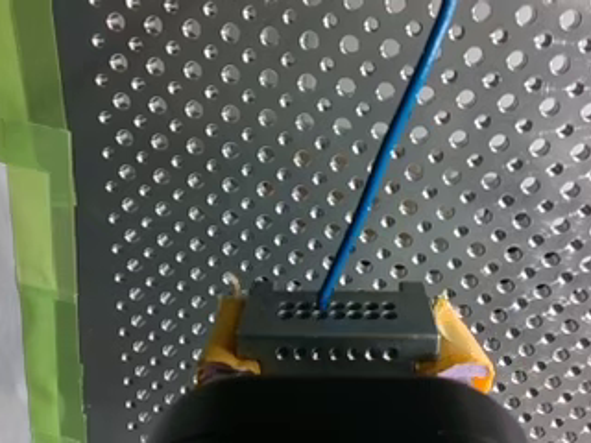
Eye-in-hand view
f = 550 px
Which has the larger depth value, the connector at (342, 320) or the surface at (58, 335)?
The surface at (58, 335)

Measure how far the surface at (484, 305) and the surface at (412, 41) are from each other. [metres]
0.152 metres

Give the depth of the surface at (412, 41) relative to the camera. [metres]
0.268 metres

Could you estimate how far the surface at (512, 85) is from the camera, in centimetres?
26.7 centimetres

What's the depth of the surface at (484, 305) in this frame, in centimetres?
31.5 centimetres

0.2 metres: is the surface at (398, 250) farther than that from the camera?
Yes

